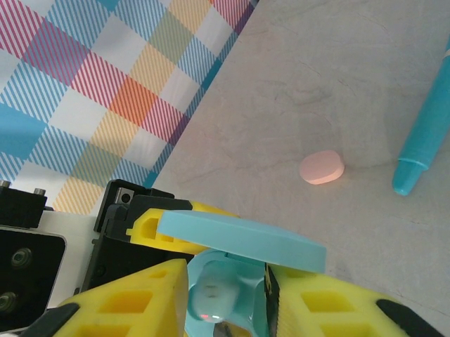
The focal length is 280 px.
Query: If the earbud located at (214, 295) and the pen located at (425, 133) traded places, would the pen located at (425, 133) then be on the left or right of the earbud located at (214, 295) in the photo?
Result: left
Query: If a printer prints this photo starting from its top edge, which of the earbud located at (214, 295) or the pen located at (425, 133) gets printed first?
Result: the pen
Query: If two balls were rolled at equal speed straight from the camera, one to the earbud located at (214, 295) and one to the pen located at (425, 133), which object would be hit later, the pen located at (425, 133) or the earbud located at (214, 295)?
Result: the pen
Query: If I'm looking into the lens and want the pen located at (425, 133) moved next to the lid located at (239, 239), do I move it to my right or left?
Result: right
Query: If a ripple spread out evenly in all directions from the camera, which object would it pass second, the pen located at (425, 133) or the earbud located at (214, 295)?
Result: the pen
